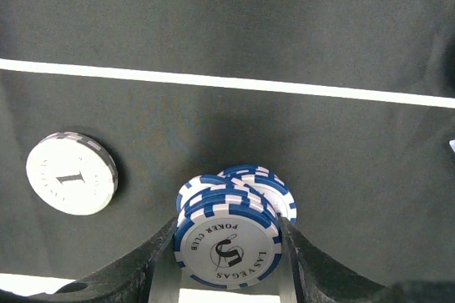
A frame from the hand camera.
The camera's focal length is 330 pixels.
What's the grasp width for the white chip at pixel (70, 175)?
3.9 centimetres.

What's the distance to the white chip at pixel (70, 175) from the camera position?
14.9 centimetres.

